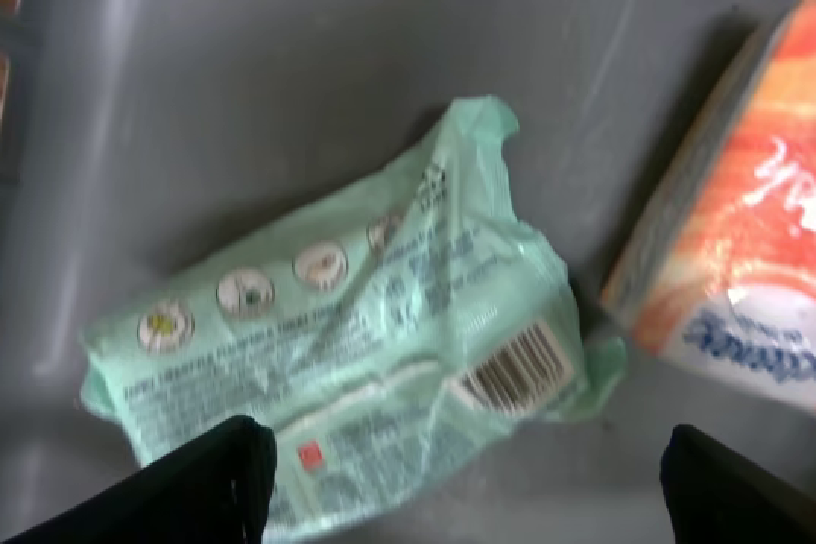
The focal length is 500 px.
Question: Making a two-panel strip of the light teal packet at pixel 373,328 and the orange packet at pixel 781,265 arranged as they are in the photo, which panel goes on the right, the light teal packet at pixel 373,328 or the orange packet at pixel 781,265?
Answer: the orange packet

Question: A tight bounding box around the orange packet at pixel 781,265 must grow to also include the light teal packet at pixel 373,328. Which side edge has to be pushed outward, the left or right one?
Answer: left

